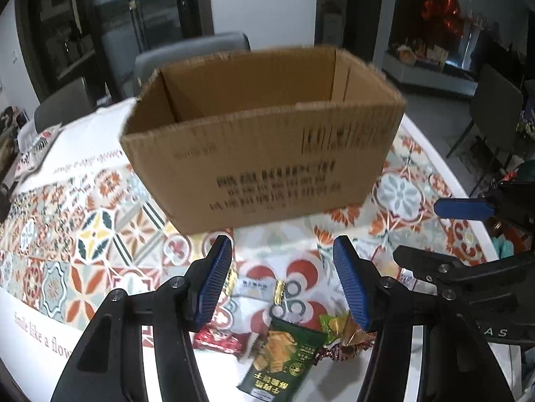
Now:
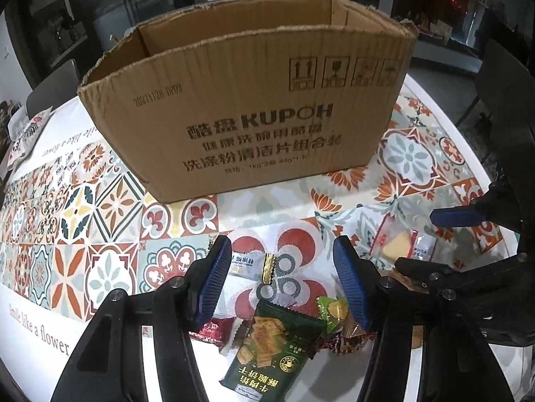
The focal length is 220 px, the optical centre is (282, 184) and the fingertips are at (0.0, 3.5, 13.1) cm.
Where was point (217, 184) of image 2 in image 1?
[233, 220]
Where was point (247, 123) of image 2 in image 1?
[266, 176]
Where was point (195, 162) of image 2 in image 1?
[219, 204]
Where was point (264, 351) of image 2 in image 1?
[277, 359]
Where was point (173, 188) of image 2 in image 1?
[196, 223]
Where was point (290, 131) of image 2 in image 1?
[300, 181]
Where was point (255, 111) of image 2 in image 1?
[273, 167]
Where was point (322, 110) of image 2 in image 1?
[326, 166]
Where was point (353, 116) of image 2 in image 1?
[352, 169]
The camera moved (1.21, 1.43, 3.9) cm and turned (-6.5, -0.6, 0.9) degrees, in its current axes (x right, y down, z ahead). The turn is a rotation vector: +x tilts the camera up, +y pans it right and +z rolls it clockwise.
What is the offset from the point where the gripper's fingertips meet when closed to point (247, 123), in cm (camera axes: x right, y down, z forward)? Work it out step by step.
Same point in image 1: (266, 176)
Lens distortion: too large to triangulate
Depth ≈ 14.5 cm
Right of the camera = (x - centre x) * depth / focal length = (247 - 282) * 14.5 / 220 = -2.3 cm
Down from the camera = (y - centre y) * depth / focal length = (123 - 184) * 14.5 / 220 = -4.0 cm
From the fingertips = (right, down, depth) - fingertips = (-2.3, -4.0, 14.5) - (0.0, 3.5, 13.1) = (-2.3, -7.5, 1.4) cm
Would the fingertips close on that exact spot? no
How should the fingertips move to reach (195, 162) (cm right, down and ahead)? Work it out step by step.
Same point in image 1: (219, 204)
Lens distortion: too large to triangulate
Depth ≈ 16.6 cm
Right of the camera ≈ -6.9 cm
Down from the camera ≈ -1.7 cm
From the fingertips = (right, down, depth) - fingertips = (-6.9, -1.7, 16.6) - (0.0, 3.5, 13.1) = (-6.9, -5.2, 3.5) cm
Would the fingertips close on that exact spot? no
